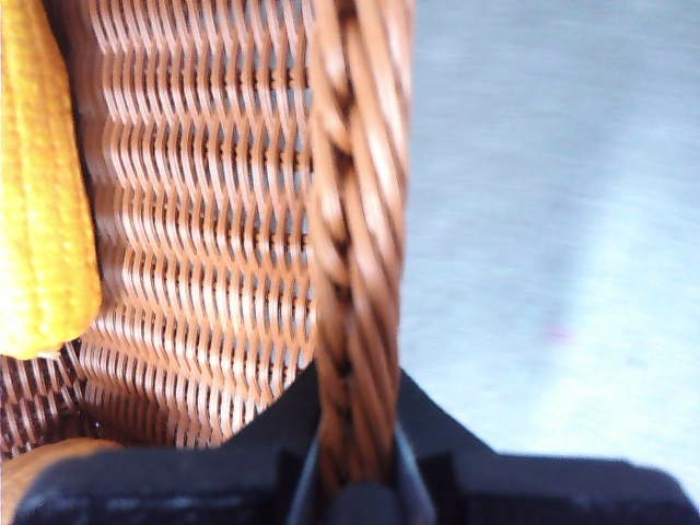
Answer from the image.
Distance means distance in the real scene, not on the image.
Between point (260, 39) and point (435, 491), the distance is 15 centimeters.
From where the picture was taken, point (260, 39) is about 16 centimeters away.
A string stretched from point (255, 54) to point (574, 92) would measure 14 centimeters.
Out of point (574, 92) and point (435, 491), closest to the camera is point (435, 491).
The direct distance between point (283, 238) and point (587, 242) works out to 14 centimeters.
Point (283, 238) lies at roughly 17 centimeters from the camera.
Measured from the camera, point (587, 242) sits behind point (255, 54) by 6 centimeters.
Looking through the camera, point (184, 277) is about 19 centimeters away.
